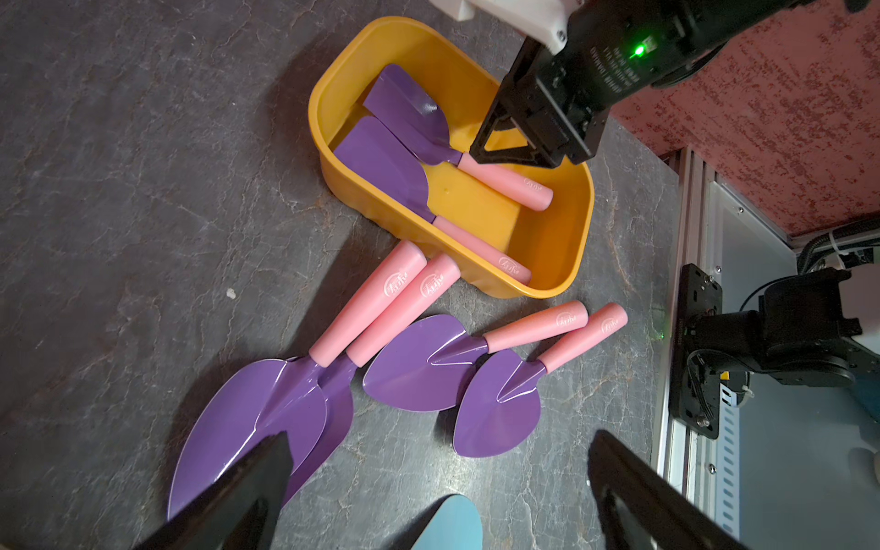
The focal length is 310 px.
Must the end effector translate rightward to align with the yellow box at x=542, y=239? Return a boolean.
true
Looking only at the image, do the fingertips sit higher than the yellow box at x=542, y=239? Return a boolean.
false
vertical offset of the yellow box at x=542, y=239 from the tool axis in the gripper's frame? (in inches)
down: 1.0 inches
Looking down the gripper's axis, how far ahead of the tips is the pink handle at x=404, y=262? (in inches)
about 5.4 inches
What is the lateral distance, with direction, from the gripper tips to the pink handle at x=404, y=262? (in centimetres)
left: 2.2 centimetres
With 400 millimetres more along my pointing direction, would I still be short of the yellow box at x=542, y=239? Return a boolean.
false
